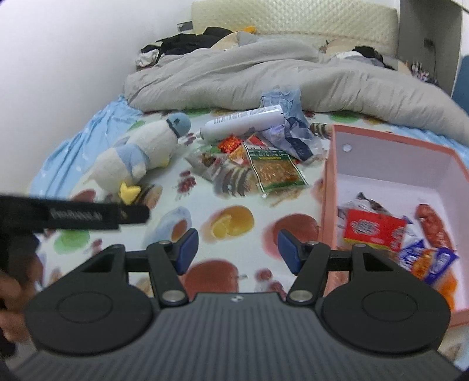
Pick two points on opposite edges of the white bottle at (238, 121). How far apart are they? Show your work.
Real span ≈ 6.2 cm
Edge pixels: (237, 112), (242, 136)
Span in pixels = √((242 - 237)² + (136 - 112)²) = 25 px
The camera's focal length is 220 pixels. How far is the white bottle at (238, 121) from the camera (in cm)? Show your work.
Distance = focal length · real span / span in pixels = 220 · 6.2 / 25 = 54.6 cm
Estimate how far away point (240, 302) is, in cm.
5.4
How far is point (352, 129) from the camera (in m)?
0.37
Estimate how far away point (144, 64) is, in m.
1.61
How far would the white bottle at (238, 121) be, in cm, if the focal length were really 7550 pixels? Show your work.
Distance = focal length · real span / span in pixels = 7550 · 6.2 / 25 = 1872.4 cm
